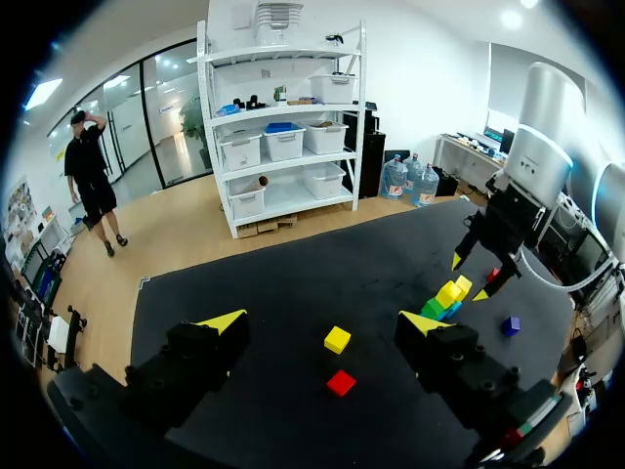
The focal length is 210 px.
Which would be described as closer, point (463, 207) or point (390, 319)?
point (390, 319)

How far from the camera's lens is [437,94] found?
69.48 inches

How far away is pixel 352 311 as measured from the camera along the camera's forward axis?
1.175 ft

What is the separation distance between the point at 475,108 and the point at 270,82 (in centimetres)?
287.9

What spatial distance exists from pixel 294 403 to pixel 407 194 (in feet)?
7.502

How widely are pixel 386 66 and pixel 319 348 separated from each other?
2377mm

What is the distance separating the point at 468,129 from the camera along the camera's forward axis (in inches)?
85.85

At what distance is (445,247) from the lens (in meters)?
0.488

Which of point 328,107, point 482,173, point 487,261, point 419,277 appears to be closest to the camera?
point 419,277

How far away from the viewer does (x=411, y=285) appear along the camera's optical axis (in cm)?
39.9

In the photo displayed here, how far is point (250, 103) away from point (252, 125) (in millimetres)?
302

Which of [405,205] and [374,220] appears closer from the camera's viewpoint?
[374,220]

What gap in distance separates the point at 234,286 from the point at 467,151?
139.19 inches

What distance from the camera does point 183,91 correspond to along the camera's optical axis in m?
1.745

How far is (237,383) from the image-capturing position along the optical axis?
24.5 centimetres

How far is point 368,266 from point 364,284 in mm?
53

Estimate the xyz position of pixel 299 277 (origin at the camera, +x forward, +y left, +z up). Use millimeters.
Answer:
(418, 46, -81)

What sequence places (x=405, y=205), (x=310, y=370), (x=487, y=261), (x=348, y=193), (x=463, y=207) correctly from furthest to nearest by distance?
(x=405, y=205), (x=348, y=193), (x=463, y=207), (x=487, y=261), (x=310, y=370)

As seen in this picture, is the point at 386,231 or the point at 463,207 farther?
the point at 463,207

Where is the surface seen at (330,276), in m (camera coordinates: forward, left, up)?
(0.424, -0.018, -0.077)

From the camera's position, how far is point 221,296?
37.2 centimetres

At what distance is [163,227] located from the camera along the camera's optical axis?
178.4cm

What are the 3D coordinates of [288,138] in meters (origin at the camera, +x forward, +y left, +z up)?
(1.321, 0.235, 0.711)
